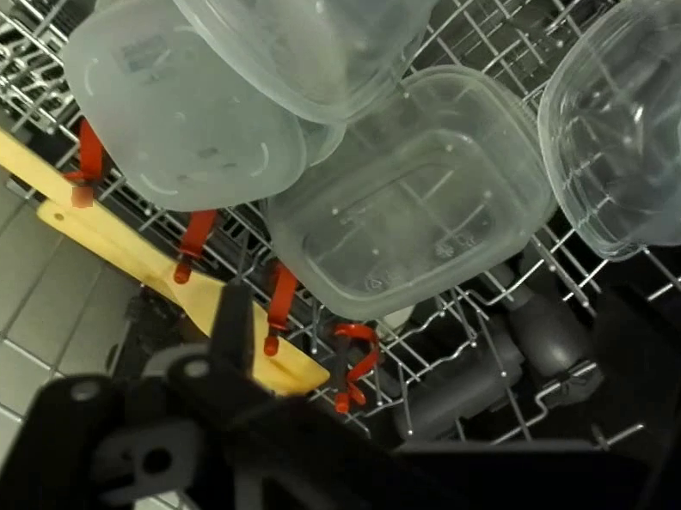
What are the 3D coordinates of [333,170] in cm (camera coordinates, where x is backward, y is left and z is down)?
(-42.1, 0.5, -5.7)

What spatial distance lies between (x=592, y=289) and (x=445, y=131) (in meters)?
0.25

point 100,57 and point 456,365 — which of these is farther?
point 456,365

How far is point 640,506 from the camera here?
0.08m

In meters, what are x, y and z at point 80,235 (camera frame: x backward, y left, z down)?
(-0.514, 0.217, -0.016)

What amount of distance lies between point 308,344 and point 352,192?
20.9cm

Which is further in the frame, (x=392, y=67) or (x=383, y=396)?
(x=383, y=396)

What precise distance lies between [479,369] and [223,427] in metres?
0.51

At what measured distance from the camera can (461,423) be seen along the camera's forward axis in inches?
23.82

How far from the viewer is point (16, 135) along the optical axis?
479 millimetres

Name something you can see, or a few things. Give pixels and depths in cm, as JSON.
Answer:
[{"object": "square container", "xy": [420, 207], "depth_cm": 42.3}]

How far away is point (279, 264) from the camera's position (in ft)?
1.65

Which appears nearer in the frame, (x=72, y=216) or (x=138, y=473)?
(x=138, y=473)

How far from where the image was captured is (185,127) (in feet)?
1.25

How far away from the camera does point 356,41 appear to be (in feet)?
1.11

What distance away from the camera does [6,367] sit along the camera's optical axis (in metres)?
0.41

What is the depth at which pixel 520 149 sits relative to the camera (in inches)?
16.52

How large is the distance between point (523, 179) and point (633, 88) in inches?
3.32
